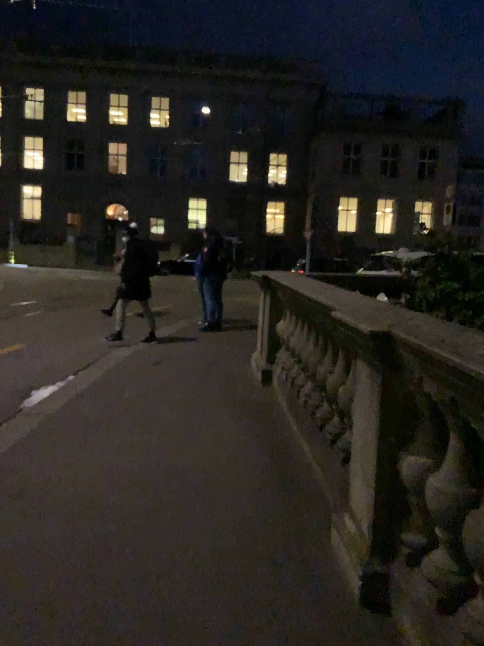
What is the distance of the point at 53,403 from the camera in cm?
445

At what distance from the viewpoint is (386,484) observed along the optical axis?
206 centimetres

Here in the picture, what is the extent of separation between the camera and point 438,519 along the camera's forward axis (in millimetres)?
1710

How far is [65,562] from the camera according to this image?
224 centimetres

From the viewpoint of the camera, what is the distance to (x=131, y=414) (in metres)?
4.18

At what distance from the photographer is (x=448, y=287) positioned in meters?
3.80

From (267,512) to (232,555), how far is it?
0.43 m

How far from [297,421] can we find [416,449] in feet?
6.60

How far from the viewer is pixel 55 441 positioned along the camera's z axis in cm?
359

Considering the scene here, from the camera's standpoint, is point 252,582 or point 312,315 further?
point 312,315

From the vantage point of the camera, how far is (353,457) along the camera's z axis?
218 cm

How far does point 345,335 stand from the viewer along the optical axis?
2500mm

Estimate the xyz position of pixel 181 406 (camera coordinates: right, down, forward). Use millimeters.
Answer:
(-485, 736, 4410)

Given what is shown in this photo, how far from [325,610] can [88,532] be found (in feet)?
3.68

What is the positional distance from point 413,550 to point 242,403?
270 cm

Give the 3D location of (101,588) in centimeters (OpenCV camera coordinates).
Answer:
(-54, 105, 208)

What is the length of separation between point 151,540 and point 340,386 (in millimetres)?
1348

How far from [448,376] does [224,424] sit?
2.60 m

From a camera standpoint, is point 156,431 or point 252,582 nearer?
point 252,582

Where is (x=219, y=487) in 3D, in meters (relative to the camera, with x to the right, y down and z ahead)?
(-0.12, 0.94, 2.96)
